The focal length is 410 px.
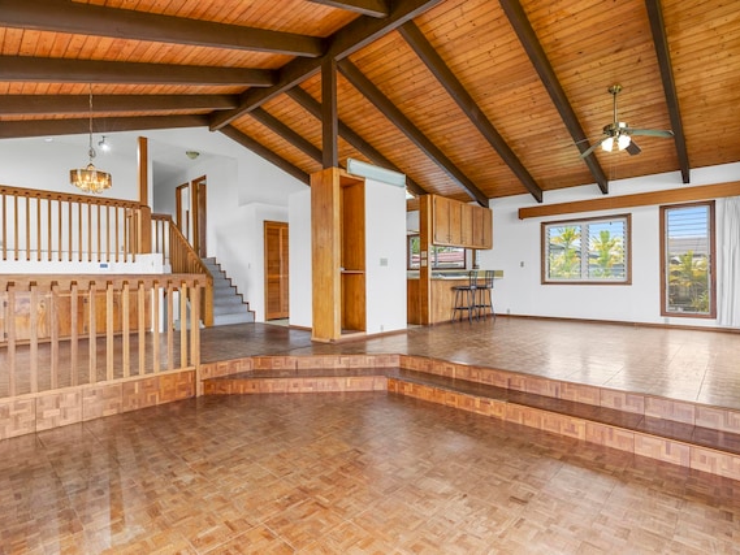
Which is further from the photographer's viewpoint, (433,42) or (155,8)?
(433,42)

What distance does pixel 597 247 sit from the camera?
8170 millimetres

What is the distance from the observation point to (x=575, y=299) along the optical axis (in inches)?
330

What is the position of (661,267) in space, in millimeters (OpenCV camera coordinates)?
(5382, -190, 7305)

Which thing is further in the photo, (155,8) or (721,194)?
(721,194)

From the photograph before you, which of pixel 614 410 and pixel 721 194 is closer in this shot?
pixel 614 410

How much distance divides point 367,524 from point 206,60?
5944 mm

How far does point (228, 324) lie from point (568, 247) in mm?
7344

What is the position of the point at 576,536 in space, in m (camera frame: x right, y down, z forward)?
(1.01, 1.27, 1.95)

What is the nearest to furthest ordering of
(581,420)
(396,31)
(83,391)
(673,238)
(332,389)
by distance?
(581,420) → (83,391) → (332,389) → (396,31) → (673,238)

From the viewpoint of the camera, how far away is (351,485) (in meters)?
2.48

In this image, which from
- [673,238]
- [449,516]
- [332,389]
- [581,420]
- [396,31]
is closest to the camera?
[449,516]

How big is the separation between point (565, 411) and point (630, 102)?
495 centimetres

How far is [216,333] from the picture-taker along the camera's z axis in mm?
7144

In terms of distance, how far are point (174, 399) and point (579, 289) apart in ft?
25.1

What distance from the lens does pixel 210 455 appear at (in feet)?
9.63

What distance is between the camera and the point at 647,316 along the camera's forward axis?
751 cm

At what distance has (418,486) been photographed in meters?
2.45

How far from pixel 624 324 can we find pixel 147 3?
878 cm

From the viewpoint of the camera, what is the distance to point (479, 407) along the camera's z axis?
375 centimetres

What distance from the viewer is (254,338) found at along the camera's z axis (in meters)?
6.43

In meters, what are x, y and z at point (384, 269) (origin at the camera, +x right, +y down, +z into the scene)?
(0.24, -0.13, 6.66)

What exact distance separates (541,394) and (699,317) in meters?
5.29
